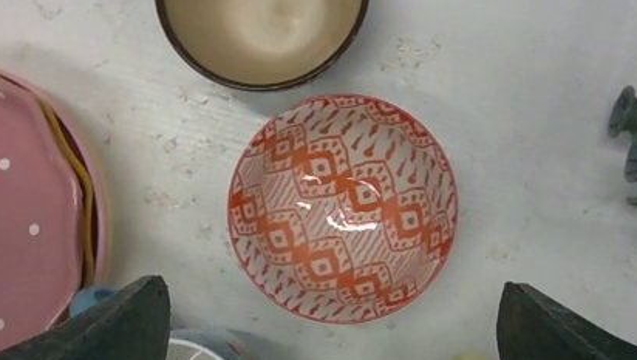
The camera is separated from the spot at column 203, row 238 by 406 mm.
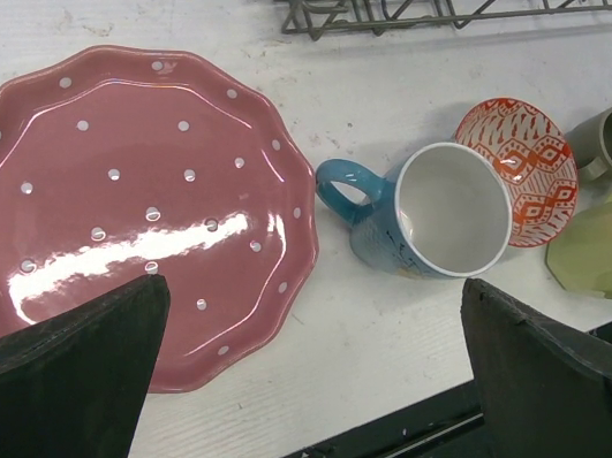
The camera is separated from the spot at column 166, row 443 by 322 mm.
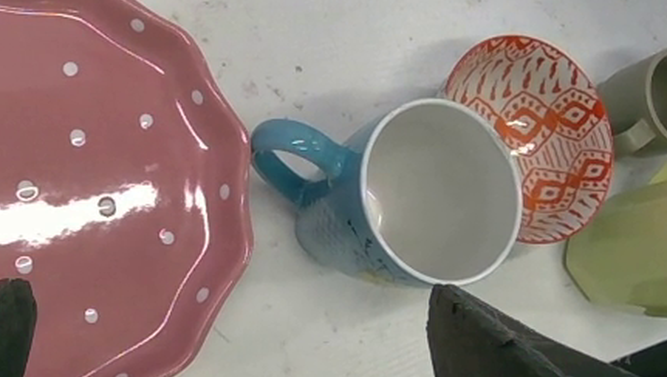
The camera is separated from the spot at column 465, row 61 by 376 mm.
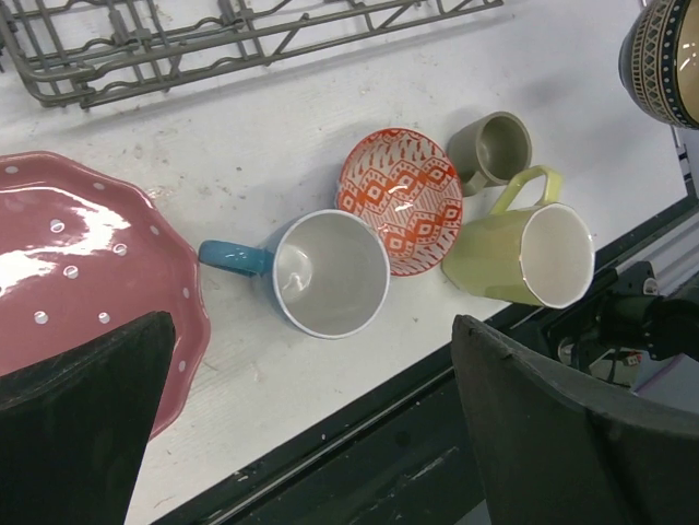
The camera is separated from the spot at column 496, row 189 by 501 mm.
